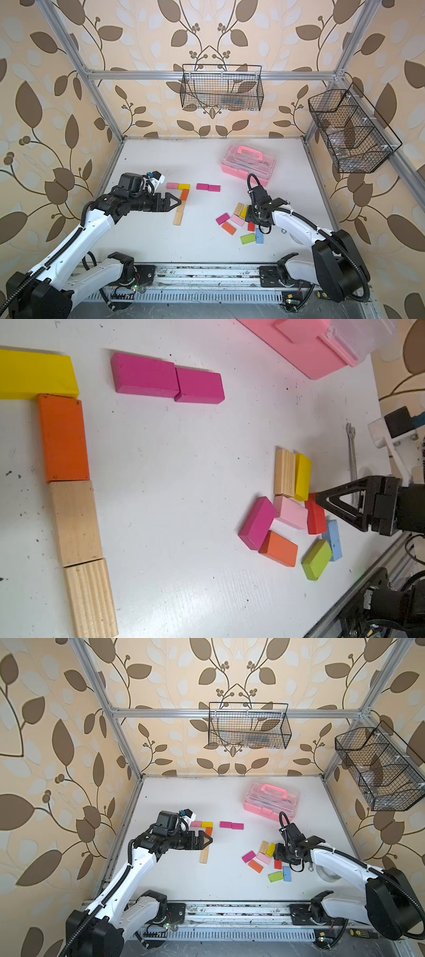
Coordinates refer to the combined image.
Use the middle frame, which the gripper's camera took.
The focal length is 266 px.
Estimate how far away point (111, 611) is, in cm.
21.3
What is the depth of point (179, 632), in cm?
26.4
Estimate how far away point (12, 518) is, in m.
0.19
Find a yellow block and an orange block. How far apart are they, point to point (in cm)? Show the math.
Yellow block: pixel (29, 373), depth ≈ 19.1 cm
Orange block: pixel (64, 437), depth ≈ 20.2 cm
Offset across the image ≈ 4.4 cm
Depth offset = 20.2 - 19.1 = 1.1 cm
Straight-line distance = sqrt(offset across the image^2 + depth offset^2) = sqrt(4.4^2 + 1.1^2) = 4.5 cm
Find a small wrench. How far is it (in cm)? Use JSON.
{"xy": [352, 456], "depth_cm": 50.9}
